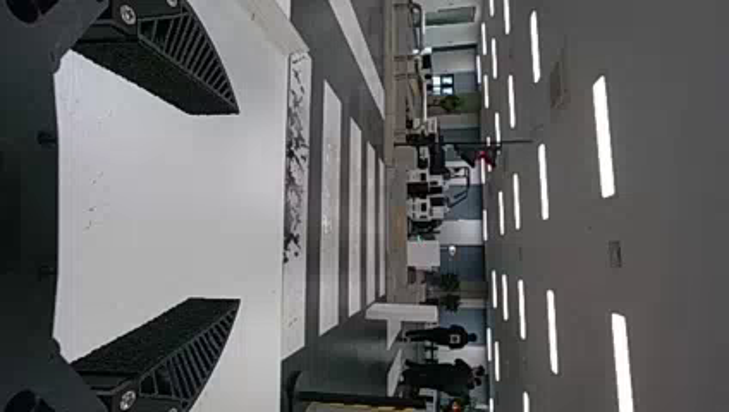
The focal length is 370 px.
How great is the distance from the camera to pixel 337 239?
3669mm

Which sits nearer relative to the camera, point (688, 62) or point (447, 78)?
point (688, 62)

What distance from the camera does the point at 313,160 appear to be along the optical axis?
305.8 centimetres

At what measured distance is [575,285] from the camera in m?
4.798

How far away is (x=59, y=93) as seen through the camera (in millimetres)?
294

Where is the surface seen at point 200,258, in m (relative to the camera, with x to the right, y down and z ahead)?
(-0.209, 0.067, 0.458)

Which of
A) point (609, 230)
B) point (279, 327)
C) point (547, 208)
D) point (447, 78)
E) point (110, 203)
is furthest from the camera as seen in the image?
point (447, 78)

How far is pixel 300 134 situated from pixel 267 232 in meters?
2.259

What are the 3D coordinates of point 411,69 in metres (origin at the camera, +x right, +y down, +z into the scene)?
(0.884, -2.886, 7.958)

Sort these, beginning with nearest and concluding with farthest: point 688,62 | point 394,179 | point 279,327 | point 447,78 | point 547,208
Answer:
point 279,327
point 688,62
point 547,208
point 394,179
point 447,78

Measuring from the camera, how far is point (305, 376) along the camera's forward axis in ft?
8.985

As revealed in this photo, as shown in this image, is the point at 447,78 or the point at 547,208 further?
the point at 447,78

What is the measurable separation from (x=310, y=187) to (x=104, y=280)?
104.06 inches

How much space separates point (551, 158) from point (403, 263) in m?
3.393

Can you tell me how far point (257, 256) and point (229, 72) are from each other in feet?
0.915

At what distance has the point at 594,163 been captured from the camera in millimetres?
4168

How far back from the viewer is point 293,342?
2551mm

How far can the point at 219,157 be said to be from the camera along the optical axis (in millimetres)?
502

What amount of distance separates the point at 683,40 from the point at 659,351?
2349 mm

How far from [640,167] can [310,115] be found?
9.293 feet

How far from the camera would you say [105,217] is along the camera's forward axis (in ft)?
1.090

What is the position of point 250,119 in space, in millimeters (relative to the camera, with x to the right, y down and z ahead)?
(-189, -134, 586)

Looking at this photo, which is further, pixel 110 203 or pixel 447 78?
pixel 447 78
